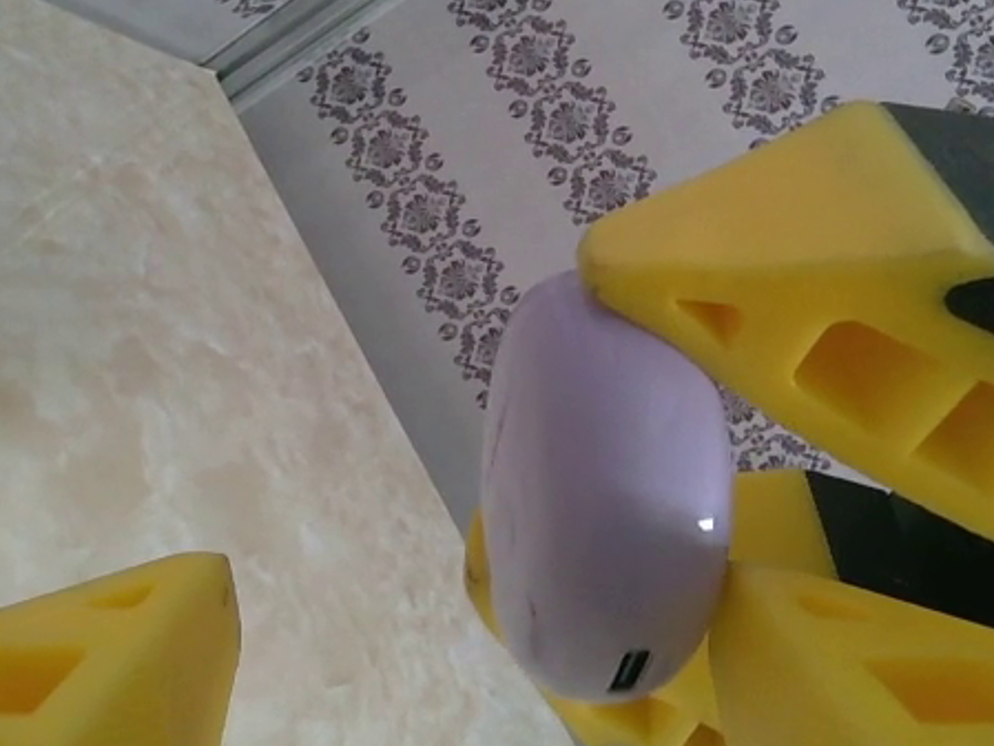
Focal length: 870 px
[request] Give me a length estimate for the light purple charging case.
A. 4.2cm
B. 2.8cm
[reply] A
